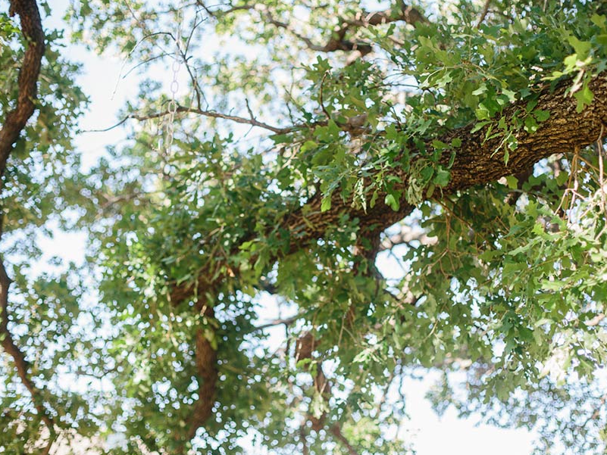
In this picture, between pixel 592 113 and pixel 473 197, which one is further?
pixel 473 197

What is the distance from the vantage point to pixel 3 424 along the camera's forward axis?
11.2 feet

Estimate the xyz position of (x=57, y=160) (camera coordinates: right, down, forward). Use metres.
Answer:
(-1.29, -0.35, 3.85)

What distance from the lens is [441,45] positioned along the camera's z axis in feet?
9.86

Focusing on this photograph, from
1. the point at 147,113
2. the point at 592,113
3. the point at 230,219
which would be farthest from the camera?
the point at 147,113

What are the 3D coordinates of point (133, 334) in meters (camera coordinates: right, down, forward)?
(-0.77, 0.49, 3.32)

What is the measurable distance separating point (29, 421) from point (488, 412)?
274 cm

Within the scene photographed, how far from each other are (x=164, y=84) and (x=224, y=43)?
0.47 meters

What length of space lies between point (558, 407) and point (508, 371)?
183 centimetres

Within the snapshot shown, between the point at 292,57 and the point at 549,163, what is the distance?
5.86 feet

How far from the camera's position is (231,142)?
10.5 ft

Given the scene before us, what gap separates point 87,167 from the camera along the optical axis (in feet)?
14.8

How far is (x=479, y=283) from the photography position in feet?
9.02

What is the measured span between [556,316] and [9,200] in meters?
2.68

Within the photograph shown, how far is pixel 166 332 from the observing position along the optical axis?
339 cm

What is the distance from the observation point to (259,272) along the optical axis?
9.84 ft

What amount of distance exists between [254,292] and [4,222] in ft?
4.37

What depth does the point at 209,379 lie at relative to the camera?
3.78 meters

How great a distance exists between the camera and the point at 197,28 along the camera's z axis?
14.6 ft

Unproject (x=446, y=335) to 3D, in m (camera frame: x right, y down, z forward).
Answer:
(0.54, 0.41, 2.72)

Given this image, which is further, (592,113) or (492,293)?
(492,293)

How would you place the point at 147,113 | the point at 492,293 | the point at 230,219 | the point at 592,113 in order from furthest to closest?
the point at 147,113 → the point at 230,219 → the point at 492,293 → the point at 592,113

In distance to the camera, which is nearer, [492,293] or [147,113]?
[492,293]
